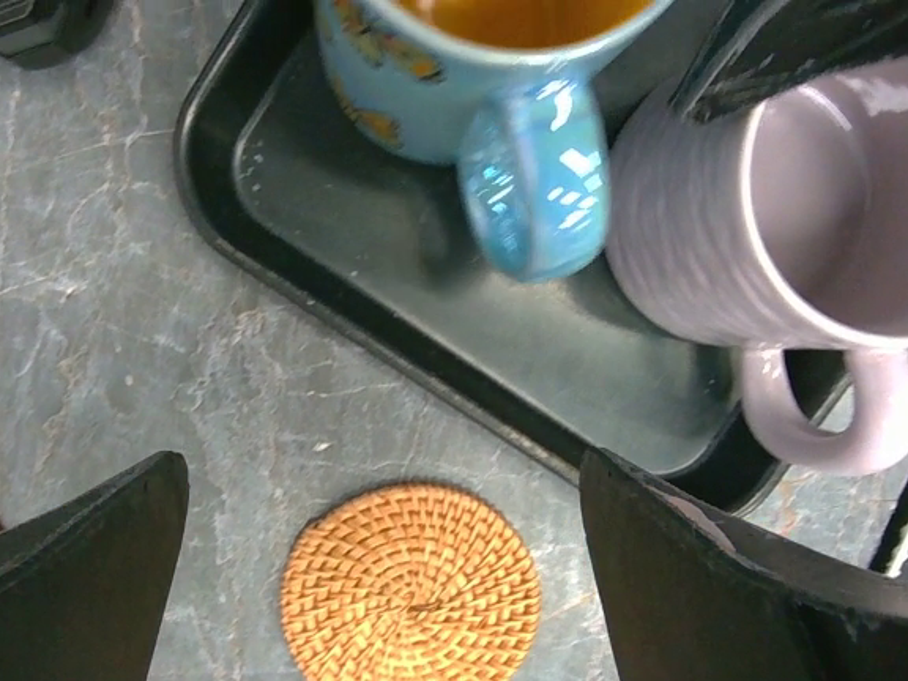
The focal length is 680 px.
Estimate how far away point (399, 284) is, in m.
0.25
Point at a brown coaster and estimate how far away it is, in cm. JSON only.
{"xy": [409, 587], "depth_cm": 25.9}
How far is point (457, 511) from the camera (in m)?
0.26
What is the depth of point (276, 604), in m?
0.26
